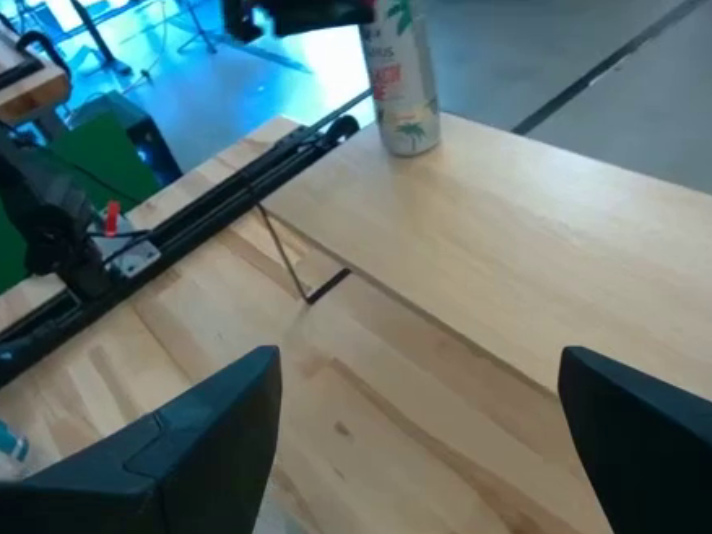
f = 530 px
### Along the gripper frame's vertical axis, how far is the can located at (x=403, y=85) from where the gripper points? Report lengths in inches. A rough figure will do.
up: 2 inches

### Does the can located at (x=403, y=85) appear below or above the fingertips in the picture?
above

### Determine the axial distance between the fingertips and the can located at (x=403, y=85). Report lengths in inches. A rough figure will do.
15 inches

